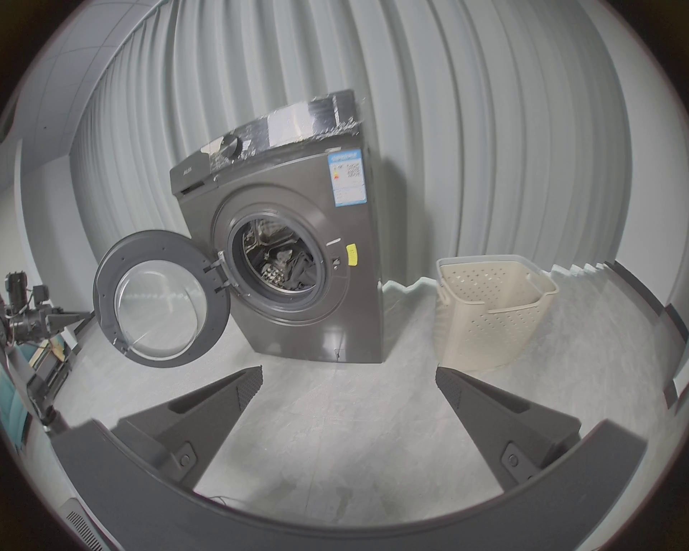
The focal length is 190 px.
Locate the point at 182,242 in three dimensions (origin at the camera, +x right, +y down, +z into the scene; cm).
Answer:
(-46.6, -9.3, 42.6)

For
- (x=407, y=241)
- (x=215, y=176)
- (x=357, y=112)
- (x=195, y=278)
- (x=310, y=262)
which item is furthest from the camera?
(x=407, y=241)

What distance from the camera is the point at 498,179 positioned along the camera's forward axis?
2.355ft

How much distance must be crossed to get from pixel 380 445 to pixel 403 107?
49.83 inches

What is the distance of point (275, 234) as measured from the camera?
2.575 ft

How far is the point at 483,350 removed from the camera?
0.499m

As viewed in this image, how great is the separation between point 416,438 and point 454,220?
0.964 m

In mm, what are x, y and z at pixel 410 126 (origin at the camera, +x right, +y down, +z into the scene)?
(299, -680, 688)

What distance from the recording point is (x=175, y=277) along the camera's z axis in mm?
428

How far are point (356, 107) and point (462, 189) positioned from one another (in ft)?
2.529

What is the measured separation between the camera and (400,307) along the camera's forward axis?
951mm

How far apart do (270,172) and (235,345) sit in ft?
2.944

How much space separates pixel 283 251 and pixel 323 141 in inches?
22.52

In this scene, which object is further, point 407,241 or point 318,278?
point 407,241

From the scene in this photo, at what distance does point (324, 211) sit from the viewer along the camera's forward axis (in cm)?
40.9

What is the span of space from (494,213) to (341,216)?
928 millimetres

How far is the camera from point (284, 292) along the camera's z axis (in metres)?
0.642

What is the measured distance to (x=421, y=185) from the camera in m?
0.844

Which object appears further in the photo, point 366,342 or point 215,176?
point 366,342

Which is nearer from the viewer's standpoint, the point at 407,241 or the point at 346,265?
the point at 346,265

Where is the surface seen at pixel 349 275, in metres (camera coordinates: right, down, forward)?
(0.011, 0.001, 0.486)

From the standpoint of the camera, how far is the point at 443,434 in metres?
0.411

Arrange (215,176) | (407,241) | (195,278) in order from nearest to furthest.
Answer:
(215,176) → (195,278) → (407,241)
